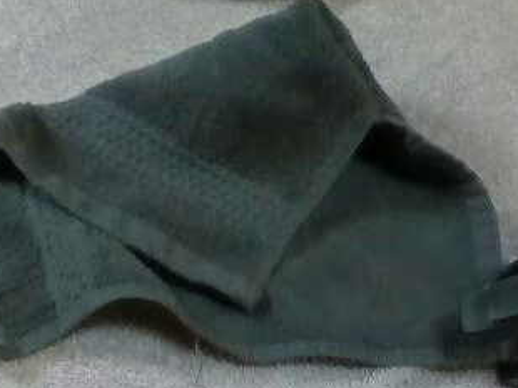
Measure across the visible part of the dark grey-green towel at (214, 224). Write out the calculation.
True size ≈ 14.5 cm
Edge pixels: (213, 343), (218, 37)
Apparent size = √((218 − 213)² + (343 − 37)²) = 306 px
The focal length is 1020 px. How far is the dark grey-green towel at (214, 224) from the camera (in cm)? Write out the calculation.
Depth = focal length × true size / apparent size = 1020 × 14.5 / 306 = 48.3 cm
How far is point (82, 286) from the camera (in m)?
0.460
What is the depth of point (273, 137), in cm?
48.5
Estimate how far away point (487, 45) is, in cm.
60.8
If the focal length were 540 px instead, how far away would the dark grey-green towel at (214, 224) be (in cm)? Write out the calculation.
Depth = focal length × true size / apparent size = 540 × 14.5 / 306 = 25.6 cm
